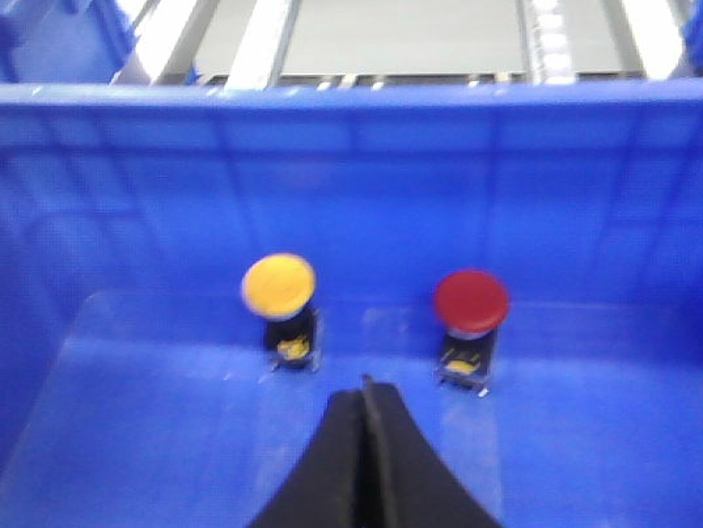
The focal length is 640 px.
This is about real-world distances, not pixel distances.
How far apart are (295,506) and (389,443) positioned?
1.9cm

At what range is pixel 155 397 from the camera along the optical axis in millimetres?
395

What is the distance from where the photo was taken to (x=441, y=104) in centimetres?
30.5

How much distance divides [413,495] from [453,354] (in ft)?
0.925

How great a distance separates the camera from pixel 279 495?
0.080 metres

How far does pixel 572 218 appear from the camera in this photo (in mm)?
351

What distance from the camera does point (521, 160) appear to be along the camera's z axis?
0.324 metres

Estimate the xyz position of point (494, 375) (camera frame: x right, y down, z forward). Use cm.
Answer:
(8.5, 6.7, 38.7)

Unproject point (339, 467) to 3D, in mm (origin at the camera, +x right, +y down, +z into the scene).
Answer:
(-2, 27, 86)

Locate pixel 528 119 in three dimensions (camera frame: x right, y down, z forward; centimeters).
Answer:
(8.4, -6.8, 30.6)

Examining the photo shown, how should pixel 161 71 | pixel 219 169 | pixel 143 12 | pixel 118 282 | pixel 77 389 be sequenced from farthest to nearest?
pixel 143 12 > pixel 161 71 > pixel 118 282 > pixel 77 389 > pixel 219 169

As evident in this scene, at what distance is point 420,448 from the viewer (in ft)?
0.296

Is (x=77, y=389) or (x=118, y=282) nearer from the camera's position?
(x=77, y=389)

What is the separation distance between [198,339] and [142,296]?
0.056m

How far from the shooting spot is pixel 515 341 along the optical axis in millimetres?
399

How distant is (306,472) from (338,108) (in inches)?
9.74

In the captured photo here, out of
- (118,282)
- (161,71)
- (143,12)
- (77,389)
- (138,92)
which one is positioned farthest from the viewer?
(143,12)

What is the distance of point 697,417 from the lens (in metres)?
0.360

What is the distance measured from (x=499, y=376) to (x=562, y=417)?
41 mm

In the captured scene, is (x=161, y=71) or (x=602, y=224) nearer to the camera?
(x=602, y=224)

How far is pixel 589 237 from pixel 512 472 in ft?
0.446

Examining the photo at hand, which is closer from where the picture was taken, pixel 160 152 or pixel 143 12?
pixel 160 152

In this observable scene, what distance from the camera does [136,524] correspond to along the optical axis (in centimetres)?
35.0
